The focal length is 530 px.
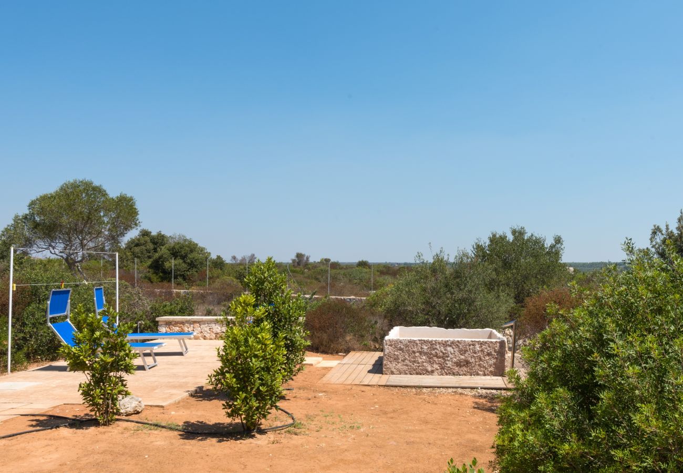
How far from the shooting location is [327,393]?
7.93m

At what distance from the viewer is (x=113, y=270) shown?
2555cm

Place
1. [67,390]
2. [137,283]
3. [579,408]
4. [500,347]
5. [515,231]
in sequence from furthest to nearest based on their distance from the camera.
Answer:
1. [137,283]
2. [515,231]
3. [500,347]
4. [67,390]
5. [579,408]

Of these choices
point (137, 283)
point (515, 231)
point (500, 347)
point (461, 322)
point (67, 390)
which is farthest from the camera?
point (137, 283)

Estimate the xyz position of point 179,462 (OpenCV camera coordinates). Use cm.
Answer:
(-142, 198, 465)

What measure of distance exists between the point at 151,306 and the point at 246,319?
27.8 feet

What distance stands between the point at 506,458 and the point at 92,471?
3.45 meters

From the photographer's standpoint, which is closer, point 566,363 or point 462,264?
point 566,363

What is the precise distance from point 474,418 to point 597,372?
4.71 meters

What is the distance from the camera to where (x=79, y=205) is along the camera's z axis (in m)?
22.1

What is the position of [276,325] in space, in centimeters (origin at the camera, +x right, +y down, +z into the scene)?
(-93, 128, 760)

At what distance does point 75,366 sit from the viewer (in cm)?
568

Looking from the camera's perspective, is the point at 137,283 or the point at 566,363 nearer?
the point at 566,363

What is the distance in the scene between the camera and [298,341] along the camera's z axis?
7.53 metres

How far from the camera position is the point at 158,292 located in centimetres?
1864

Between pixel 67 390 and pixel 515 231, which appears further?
pixel 515 231

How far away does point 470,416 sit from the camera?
6.81 m

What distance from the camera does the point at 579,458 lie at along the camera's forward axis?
2326mm

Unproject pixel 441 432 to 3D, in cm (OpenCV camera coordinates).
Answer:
(113, 222, 601)

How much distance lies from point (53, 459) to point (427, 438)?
3.64 metres

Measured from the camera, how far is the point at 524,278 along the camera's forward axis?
15969mm

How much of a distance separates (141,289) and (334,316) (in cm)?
710

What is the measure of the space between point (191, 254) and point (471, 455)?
26.5 m
